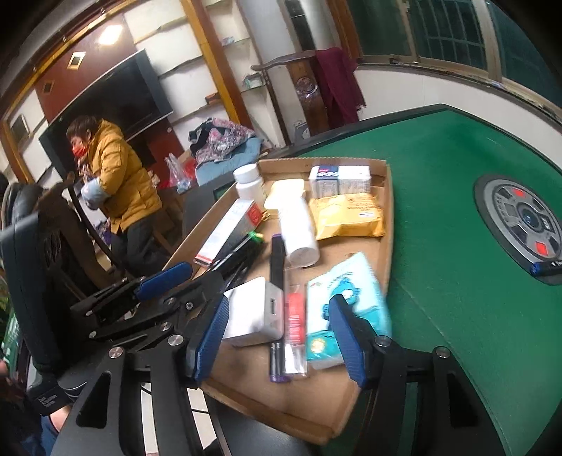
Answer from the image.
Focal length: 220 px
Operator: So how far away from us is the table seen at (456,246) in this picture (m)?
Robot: approx. 0.176 m
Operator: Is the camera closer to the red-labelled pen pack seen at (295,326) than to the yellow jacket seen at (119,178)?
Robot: yes
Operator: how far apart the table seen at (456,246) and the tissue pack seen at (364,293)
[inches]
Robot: approx. 6.0 in
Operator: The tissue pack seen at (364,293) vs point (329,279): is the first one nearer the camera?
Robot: yes
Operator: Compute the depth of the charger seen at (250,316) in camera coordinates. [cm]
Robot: approx. 14.4 cm
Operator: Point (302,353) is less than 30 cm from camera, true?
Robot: yes
